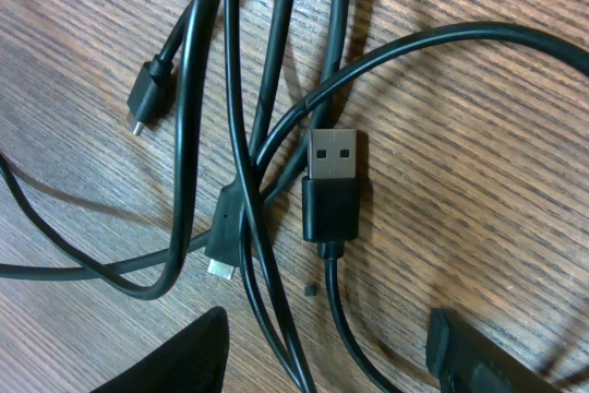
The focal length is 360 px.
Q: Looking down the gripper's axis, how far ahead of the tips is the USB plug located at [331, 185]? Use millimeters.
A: 11
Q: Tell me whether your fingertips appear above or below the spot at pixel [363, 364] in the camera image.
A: above
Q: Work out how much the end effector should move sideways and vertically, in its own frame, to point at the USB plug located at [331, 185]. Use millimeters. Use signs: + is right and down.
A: -1, -36
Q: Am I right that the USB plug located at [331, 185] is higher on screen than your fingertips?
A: yes
